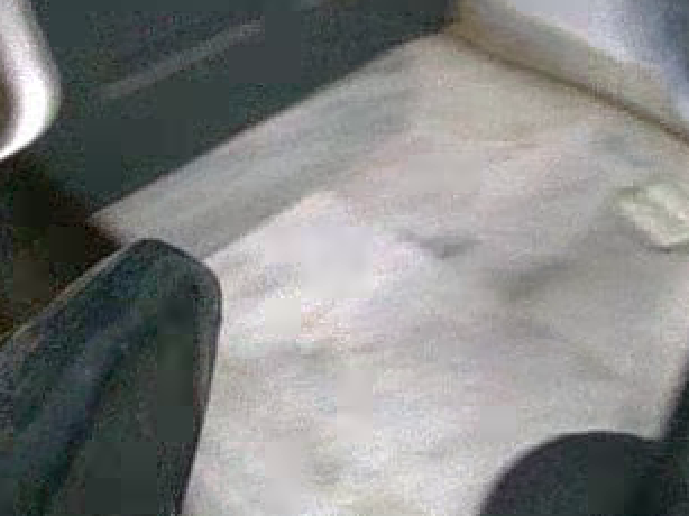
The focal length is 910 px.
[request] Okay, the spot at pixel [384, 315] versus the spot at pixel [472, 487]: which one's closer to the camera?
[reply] The spot at pixel [472, 487].
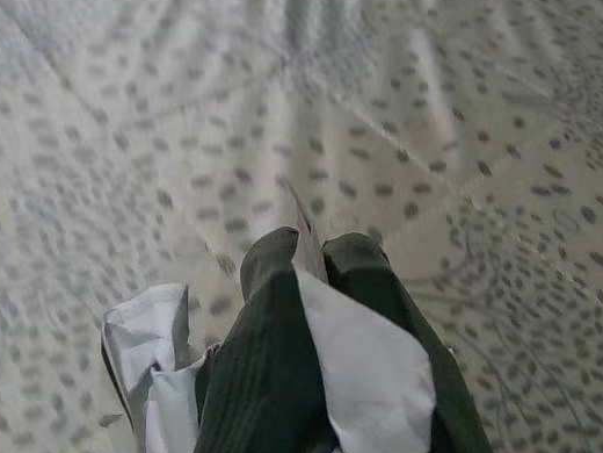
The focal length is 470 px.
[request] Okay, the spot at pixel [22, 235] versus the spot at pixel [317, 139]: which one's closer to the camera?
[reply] The spot at pixel [22, 235].
